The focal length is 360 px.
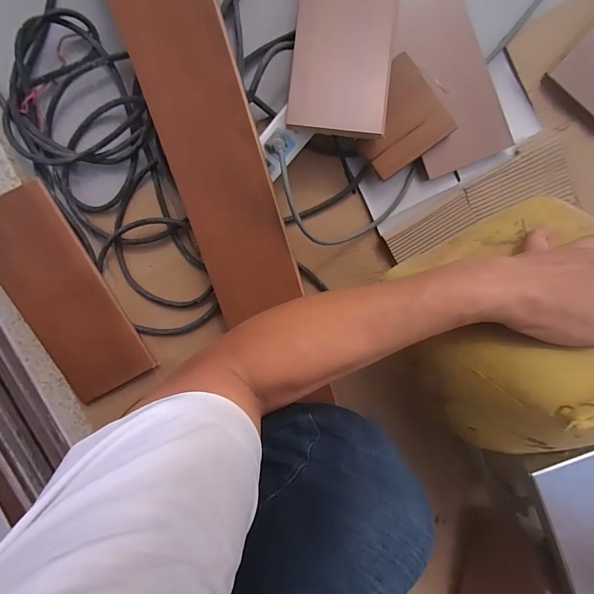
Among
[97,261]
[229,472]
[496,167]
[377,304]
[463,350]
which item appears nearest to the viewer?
[229,472]

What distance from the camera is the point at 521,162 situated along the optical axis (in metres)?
0.508

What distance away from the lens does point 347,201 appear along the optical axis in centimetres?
54.2

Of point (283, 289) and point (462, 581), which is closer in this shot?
point (283, 289)

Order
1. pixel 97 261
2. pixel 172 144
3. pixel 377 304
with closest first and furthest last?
pixel 377 304
pixel 172 144
pixel 97 261

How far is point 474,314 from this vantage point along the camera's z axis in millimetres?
281

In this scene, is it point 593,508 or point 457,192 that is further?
point 457,192

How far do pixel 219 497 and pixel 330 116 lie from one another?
1.424 ft

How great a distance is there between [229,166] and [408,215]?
0.266m

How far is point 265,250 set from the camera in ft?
1.671

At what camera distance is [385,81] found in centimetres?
45.3

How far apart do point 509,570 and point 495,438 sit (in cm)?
45.9

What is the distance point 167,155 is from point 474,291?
1.333ft

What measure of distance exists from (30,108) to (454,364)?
660 millimetres

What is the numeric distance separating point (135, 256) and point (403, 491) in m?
0.498

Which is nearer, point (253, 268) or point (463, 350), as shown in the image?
point (463, 350)

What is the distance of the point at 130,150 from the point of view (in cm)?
53.0

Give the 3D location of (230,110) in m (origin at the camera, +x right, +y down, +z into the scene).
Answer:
(-0.086, -0.245, 0.462)

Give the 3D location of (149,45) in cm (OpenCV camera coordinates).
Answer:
(-18.6, -31.8, 44.1)

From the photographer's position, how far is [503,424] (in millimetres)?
329

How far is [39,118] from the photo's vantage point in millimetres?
529

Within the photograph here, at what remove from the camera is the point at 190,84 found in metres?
0.455

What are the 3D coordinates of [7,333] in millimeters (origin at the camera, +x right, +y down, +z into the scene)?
(-475, 58, 597)
